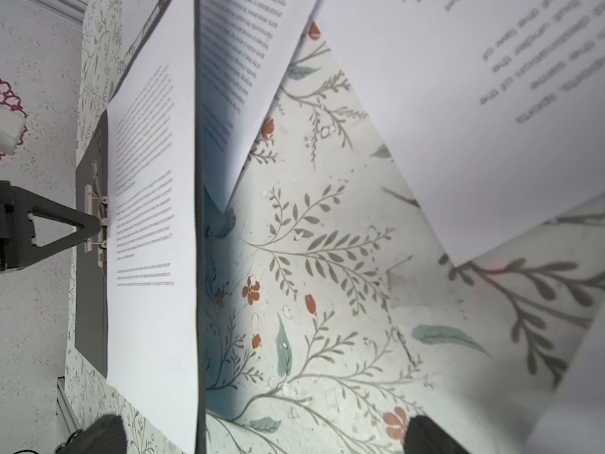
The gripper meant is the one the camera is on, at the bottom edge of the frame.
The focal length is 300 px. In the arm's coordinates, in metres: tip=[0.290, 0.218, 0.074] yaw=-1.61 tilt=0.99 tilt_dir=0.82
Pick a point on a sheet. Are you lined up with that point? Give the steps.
Sheet: at (152, 109)
Where the gripper would land, going straight down: (364, 393)
Gap right in the image ≈ -0.164 m
Gap up in the image ≈ 0.185 m
Image right, in the arm's axes = (cos(yaw), sin(yaw)) = (cos(-1.61), sin(-1.61)) = (-0.039, -0.999)
Image up, in the arm's axes = (-sin(yaw), cos(yaw)) = (0.999, -0.039)
Move = gap right × image right + gap up × image up = -0.164 × (-0.039, -0.999) + 0.185 × (0.999, -0.039) = (0.191, 0.157) m
Target = tip + move = (0.290, 0.218) + (0.191, 0.157) = (0.481, 0.375) m
Distance to move = √(0.191² + 0.157²) = 0.247 m
Lined up (within 0.02 m)? 0.247 ≥ 0.02, so no
